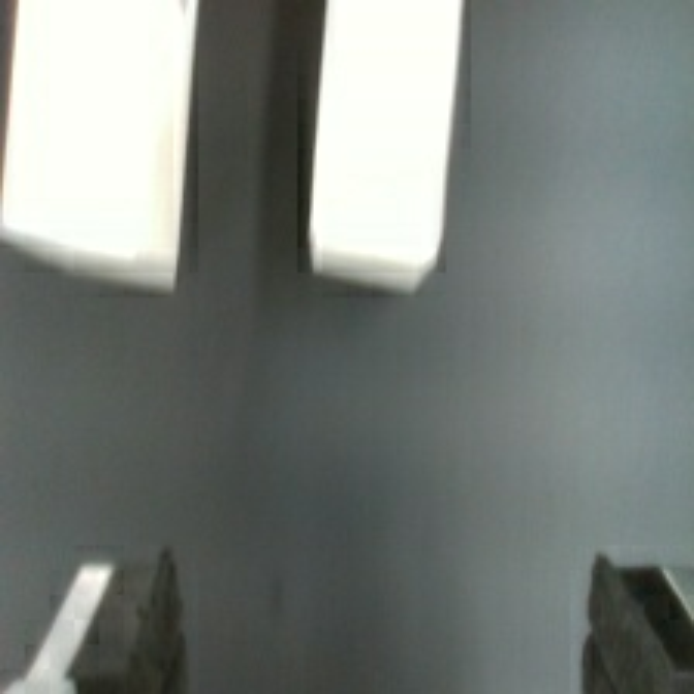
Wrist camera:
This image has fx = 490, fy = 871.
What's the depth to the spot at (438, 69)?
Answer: About 4.4 in.
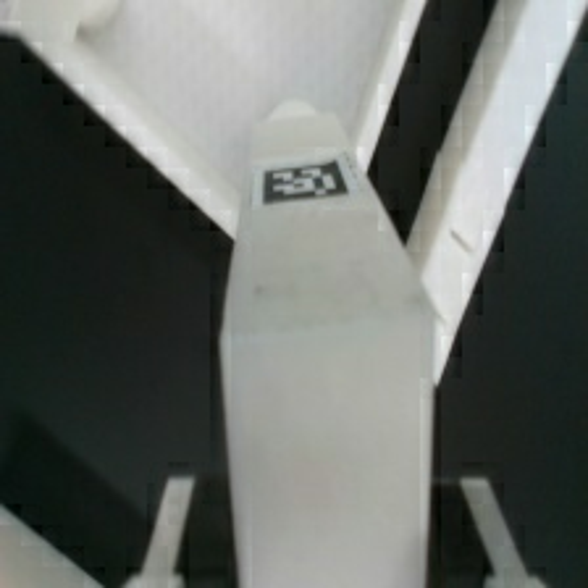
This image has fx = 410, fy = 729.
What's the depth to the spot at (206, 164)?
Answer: About 7.5 in.
